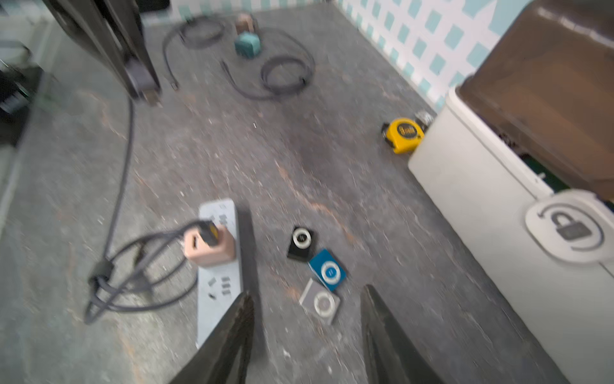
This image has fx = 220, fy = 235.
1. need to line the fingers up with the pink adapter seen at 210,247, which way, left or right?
Left.
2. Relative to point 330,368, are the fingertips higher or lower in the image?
Higher.
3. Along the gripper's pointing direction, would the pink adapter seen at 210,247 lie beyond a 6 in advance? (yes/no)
No.
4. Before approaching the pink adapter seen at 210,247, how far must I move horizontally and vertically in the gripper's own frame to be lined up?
Left: 3.5 in / down: 2.1 in.
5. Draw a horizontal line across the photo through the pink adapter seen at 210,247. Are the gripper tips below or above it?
Below.
